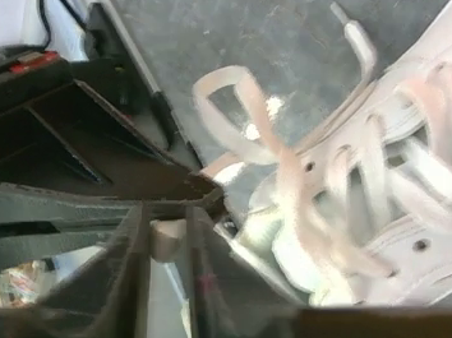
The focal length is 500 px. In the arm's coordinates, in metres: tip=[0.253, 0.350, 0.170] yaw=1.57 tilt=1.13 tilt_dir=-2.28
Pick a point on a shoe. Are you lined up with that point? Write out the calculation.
Shoe: at (446, 170)
Where the gripper would land if lowered straight down: (284, 188)
Offset right in the image ≈ 0.047 m
Offset up in the image ≈ 0.016 m
Image right, in the arm's axes = (cos(yaw), sin(yaw)) = (cos(1.57), sin(1.57)) = (0.001, 1.000)
Image up, in the arm's axes = (-sin(yaw), cos(yaw)) = (-1.000, 0.001)
Move = offset right × image right + offset up × image up = 0.047 × (0.001, 1.000) + 0.016 × (-1.000, 0.001) = (-0.016, 0.047) m
New position = tip + move = (0.253, 0.350) + (-0.016, 0.047) = (0.237, 0.397) m
Length of the move = √((-0.016)² + 0.047²) = 0.050 m
Lined up (within 0.02 m)? 0.050 ≥ 0.02, so no
